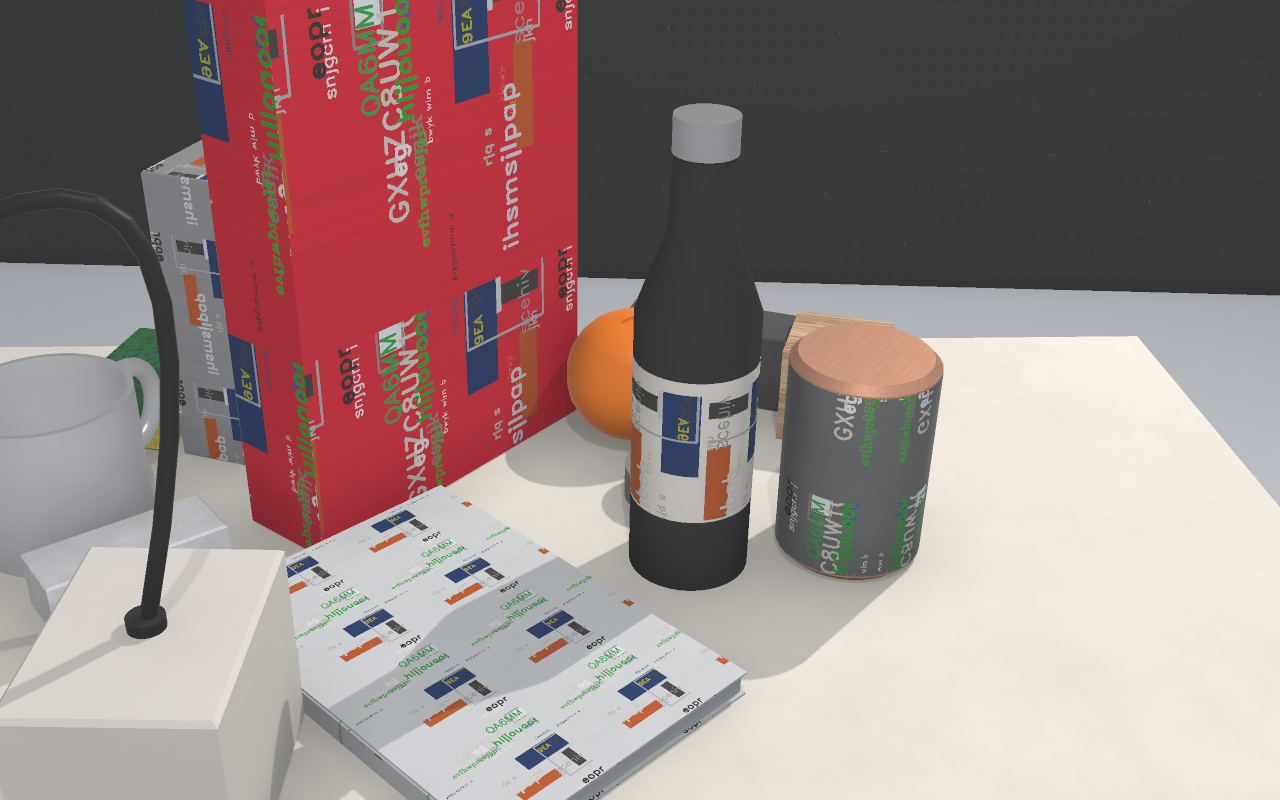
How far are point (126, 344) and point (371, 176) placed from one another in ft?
0.93

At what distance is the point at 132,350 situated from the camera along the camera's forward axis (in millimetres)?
849

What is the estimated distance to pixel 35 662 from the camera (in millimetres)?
502

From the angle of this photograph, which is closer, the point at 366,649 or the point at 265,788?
the point at 265,788

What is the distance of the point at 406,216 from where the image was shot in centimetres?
68.1

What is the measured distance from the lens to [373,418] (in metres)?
0.71

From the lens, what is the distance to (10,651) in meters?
0.64

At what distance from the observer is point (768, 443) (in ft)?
2.69

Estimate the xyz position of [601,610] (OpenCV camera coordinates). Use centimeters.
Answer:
(-1.8, 9.8, 65.9)

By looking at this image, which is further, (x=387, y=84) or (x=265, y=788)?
(x=387, y=84)

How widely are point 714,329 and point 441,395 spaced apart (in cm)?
18.2

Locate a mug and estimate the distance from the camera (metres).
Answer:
(76,459), 0.670 metres

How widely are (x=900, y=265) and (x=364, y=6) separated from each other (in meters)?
2.74

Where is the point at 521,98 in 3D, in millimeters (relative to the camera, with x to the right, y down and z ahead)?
(-60, -154, 721)

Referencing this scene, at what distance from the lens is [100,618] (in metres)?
0.53

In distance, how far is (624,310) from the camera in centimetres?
80.7

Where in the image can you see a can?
(856, 449)

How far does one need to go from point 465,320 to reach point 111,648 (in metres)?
0.28

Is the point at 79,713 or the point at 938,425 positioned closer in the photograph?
the point at 79,713
